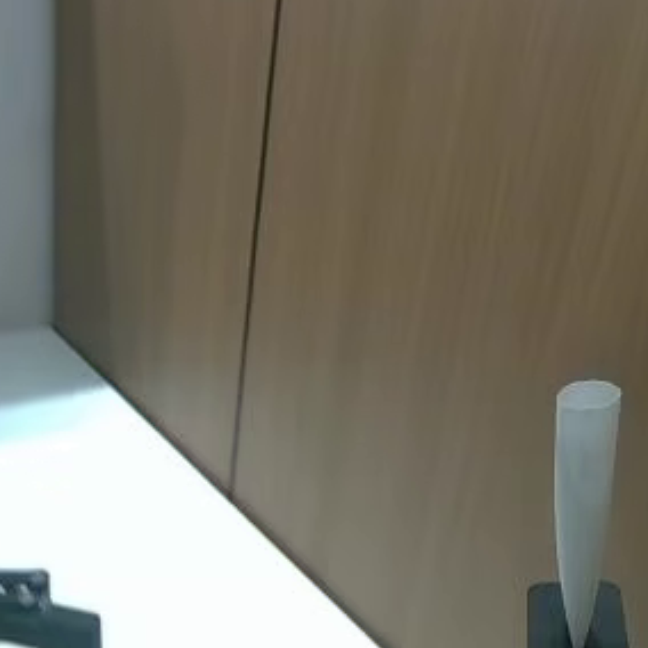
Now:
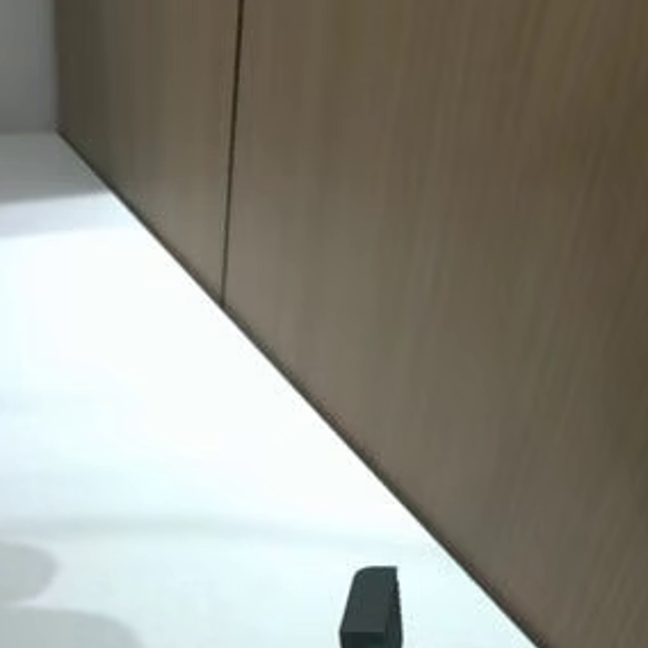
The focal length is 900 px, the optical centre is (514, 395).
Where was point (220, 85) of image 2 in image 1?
[233, 297]
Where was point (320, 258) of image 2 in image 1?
[338, 459]
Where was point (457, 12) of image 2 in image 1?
[478, 253]
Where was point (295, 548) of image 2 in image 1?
out of view
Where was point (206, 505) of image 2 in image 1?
out of view
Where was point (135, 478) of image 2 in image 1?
out of view
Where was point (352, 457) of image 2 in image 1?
out of view
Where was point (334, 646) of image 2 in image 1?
out of view
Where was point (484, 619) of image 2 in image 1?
out of view
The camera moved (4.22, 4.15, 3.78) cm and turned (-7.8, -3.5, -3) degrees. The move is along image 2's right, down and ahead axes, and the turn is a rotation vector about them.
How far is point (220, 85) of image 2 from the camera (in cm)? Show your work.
Match in image 1: (233, 297)
Lens distortion: small
Corrected for the turn = (233, 297) rotated by (7.8, 3.5, 3) degrees = (295, 160)
Disparity in x = 295 - 220 = 75 px
Pixels from centre = 295 - 514 = -219 px
Depth = (focal length × move right - pixels from centre × move ahead) / disparity = (900 × 4.22 - (-219) × 3.78) / 75 = (3798 - (-827.82)) / 75 = 4625.82 / 75 = 61.7 cm
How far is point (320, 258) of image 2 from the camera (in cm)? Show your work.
Match in image 1: (338, 459)
Lens distortion: small
Corrected for the turn = (338, 459) rotated by (7.8, 3.5, 3) degrees = (395, 328)
Disparity in x = 395 - 320 = 75 px
Pixels from centre = 395 - 514 = -119 px
Depth = (focal length × move right - pixels from centre × move ahead) / disparity = (900 × 4.22 - (-119) × 3.78) / 75 = (3798 - (-449.82)) / 75 = 4247.82 / 75 = 56.6 cm
